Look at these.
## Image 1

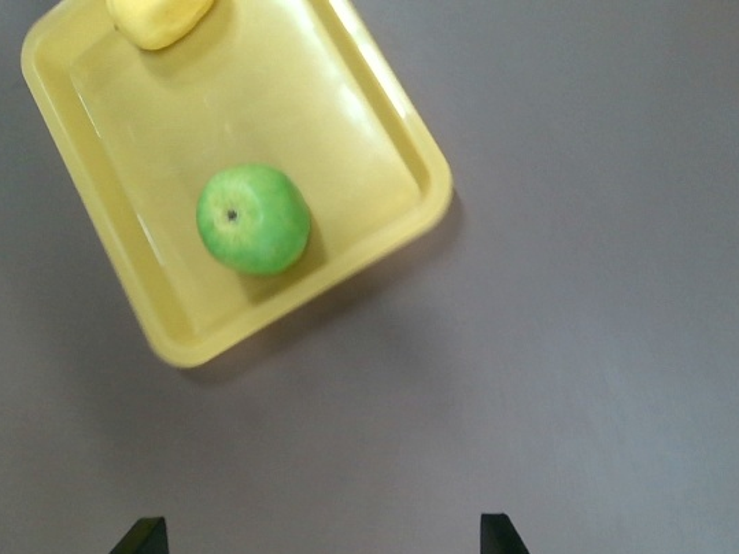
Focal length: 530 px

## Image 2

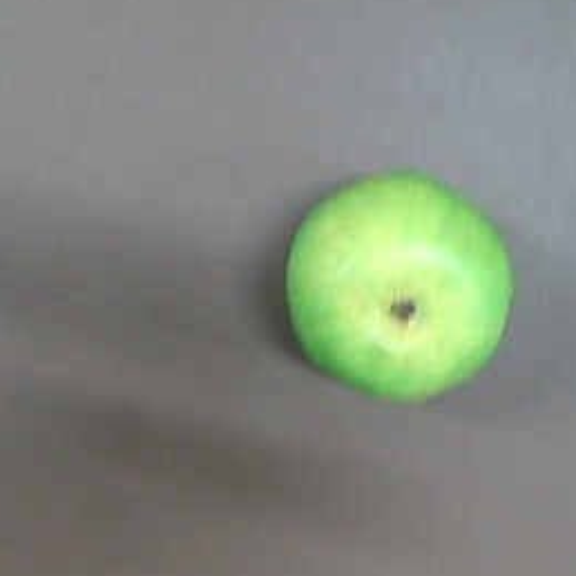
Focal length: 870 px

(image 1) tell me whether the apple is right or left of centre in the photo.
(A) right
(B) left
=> (B) left
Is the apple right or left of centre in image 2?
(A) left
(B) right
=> (B) right
